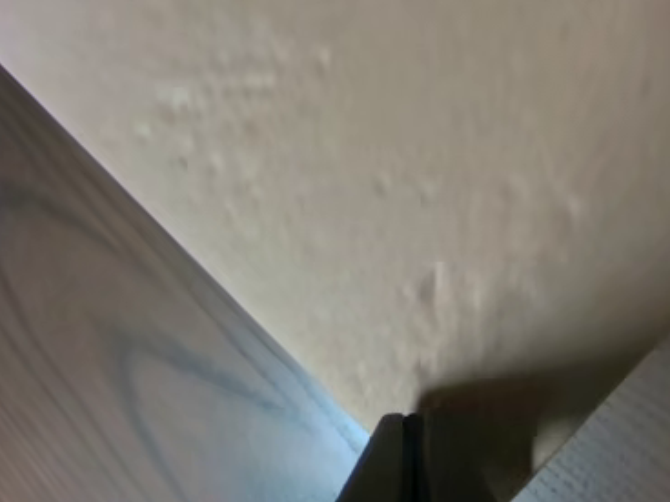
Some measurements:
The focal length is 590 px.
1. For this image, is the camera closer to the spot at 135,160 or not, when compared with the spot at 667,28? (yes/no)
No
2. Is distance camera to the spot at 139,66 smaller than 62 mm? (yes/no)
No
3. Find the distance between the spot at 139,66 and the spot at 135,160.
Approx. 19 mm
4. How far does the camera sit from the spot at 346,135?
Approx. 106 mm
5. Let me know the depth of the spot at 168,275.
Approx. 265 mm
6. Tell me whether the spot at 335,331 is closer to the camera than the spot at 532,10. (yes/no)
No
